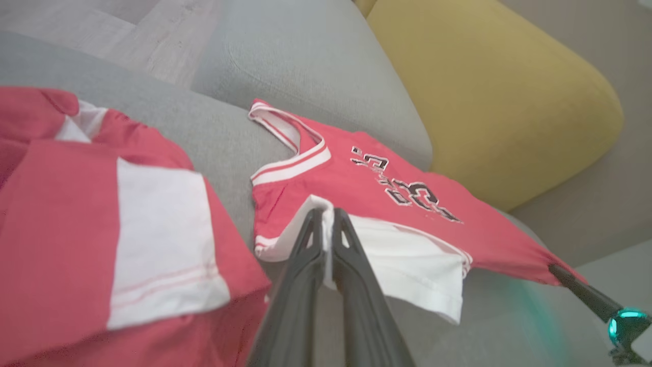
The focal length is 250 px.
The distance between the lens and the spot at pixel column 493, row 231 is 13.3 inches.
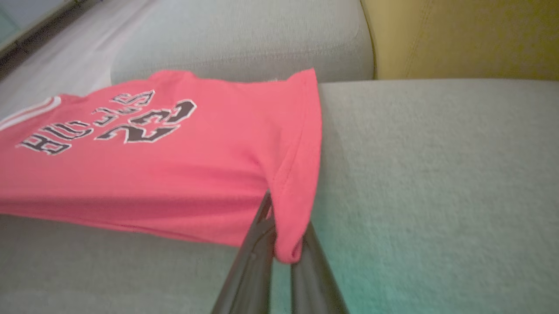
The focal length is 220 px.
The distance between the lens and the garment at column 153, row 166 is 6.6 inches.
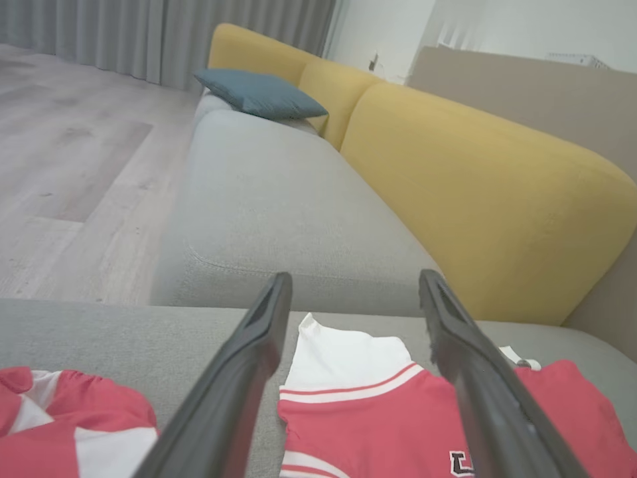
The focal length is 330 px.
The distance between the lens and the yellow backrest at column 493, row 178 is 26.5 inches.
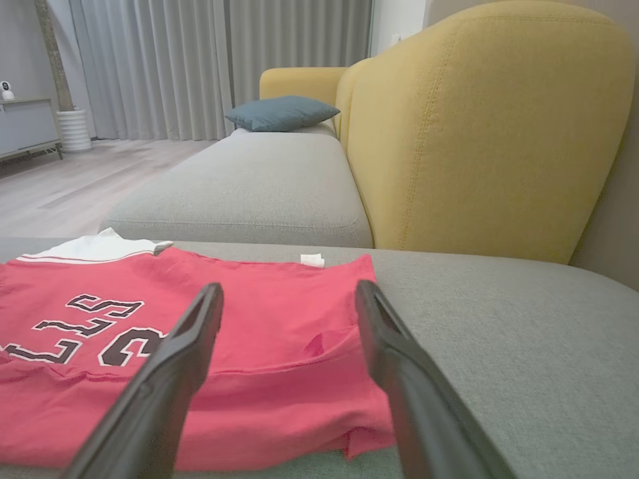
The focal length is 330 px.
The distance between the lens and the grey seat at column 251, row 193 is 27.0 inches.
